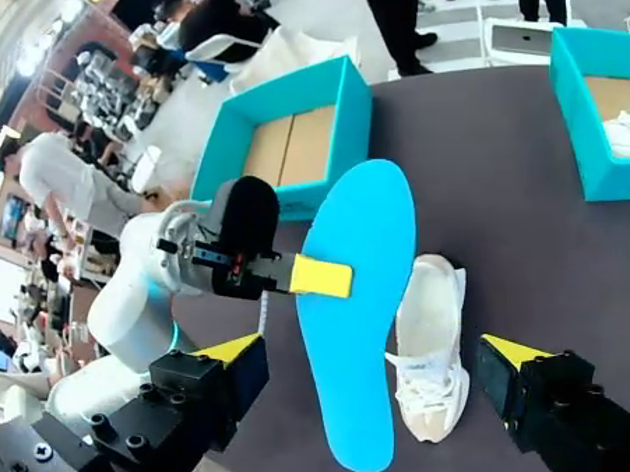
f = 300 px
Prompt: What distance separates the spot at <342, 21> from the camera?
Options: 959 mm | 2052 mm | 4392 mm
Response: 2052 mm

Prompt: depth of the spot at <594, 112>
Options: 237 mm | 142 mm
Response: 237 mm

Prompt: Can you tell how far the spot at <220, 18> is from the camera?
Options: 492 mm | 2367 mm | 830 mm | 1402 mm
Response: 1402 mm

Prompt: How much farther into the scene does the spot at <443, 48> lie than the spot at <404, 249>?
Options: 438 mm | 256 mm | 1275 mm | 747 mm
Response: 1275 mm

